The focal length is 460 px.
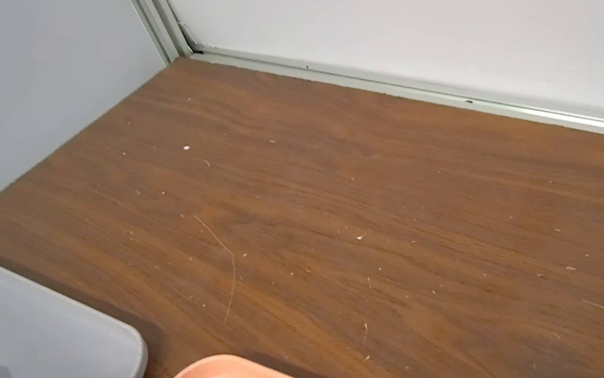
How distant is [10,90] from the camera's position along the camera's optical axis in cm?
59.6

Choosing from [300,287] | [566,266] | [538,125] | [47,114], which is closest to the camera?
[566,266]

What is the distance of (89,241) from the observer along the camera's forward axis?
439 mm

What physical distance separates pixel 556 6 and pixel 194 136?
0.35 metres

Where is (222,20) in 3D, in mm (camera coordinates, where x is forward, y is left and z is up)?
(658, 90, 189)

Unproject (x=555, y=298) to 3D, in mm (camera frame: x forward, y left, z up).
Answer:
(257, -156, -61)

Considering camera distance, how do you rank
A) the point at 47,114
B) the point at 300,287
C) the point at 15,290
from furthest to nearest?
the point at 47,114 > the point at 15,290 > the point at 300,287

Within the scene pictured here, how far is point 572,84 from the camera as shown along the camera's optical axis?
39.5cm

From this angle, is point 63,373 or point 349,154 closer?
point 63,373

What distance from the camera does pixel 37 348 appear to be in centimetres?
35.7

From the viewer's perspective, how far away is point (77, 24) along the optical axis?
2.069ft

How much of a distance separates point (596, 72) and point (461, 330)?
256mm

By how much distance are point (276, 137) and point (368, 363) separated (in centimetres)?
25.7

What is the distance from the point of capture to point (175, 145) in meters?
0.51

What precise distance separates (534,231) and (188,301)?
0.25 m

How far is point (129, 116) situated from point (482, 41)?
390 millimetres

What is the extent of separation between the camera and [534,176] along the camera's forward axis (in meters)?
0.33

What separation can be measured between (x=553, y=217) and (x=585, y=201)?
0.090 feet

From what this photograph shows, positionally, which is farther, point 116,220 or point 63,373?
point 116,220

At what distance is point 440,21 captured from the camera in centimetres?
45.2

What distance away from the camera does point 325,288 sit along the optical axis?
12.50 inches

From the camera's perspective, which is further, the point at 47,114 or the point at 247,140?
the point at 47,114

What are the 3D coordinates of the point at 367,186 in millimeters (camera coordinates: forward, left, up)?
(383, -56, 0)
